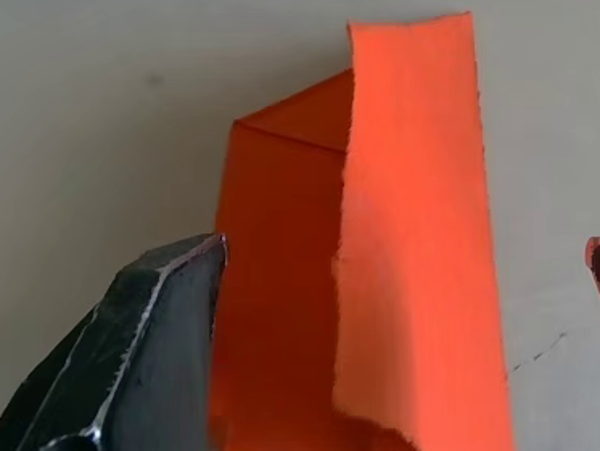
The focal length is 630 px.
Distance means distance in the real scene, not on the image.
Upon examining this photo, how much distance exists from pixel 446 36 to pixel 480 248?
0.202ft

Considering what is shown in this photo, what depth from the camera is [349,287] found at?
105 millimetres

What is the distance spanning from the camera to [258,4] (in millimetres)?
176

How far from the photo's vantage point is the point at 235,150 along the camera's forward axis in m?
0.15

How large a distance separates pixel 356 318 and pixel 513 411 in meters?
0.06

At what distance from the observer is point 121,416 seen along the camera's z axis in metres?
0.07

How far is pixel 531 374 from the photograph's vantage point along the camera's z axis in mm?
147

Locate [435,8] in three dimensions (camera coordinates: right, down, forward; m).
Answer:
(0.043, -0.070, 0.195)

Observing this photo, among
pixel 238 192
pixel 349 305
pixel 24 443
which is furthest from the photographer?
pixel 238 192

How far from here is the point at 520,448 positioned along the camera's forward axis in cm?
13.7

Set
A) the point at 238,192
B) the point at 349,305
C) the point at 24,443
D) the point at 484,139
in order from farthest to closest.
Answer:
the point at 484,139 → the point at 238,192 → the point at 349,305 → the point at 24,443

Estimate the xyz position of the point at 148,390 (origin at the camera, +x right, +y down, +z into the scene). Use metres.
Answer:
(-0.016, 0.017, 0.070)

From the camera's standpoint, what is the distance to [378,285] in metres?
0.11

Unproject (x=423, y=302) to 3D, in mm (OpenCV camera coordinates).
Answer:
(24, 15, 121)

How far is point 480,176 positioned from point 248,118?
0.06 m

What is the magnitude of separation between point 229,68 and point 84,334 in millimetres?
107

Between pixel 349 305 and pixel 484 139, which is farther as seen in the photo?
pixel 484 139

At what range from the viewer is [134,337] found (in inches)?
2.72

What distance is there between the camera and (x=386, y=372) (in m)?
0.10

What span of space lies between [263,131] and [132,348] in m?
0.09

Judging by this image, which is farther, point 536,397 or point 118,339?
point 536,397

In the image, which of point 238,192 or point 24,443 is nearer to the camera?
point 24,443
